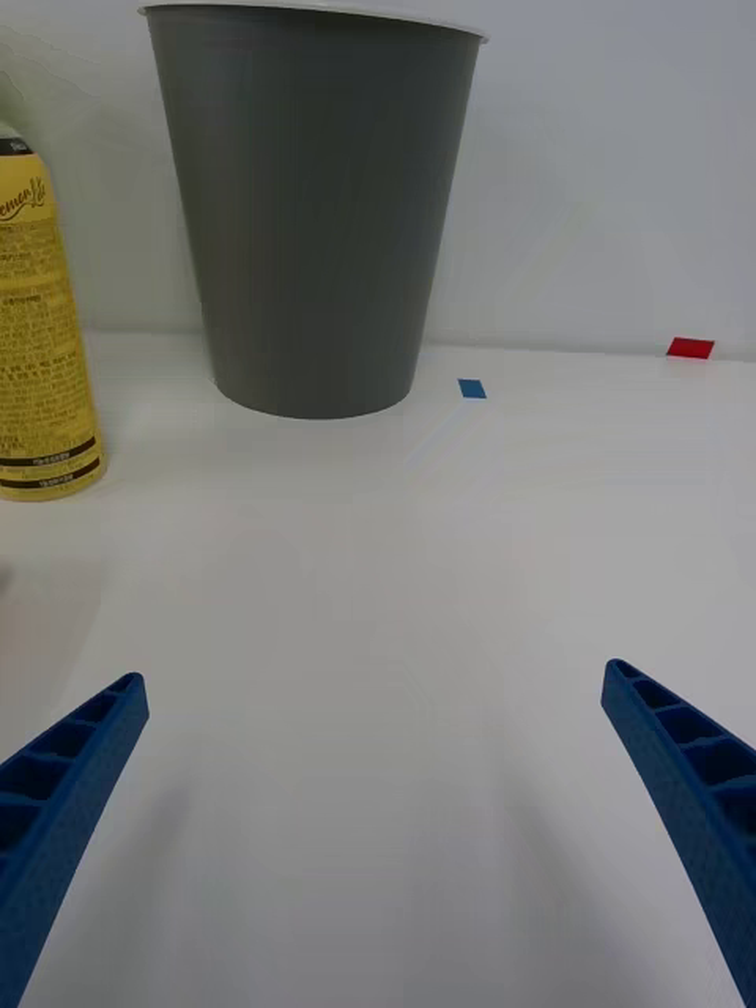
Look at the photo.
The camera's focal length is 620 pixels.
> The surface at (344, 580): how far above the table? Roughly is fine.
~0.00 m.
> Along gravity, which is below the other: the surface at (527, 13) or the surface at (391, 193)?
The surface at (391, 193).
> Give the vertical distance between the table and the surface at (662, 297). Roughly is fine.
~0.06 m.
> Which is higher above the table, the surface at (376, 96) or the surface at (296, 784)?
The surface at (376, 96).
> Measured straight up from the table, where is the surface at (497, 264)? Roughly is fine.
~0.08 m.
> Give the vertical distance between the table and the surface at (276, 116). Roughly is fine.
~0.18 m.
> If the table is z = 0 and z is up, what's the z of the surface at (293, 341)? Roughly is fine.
~0.06 m.
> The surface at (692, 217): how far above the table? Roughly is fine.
~0.13 m.
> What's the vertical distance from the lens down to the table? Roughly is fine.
~0.19 m.
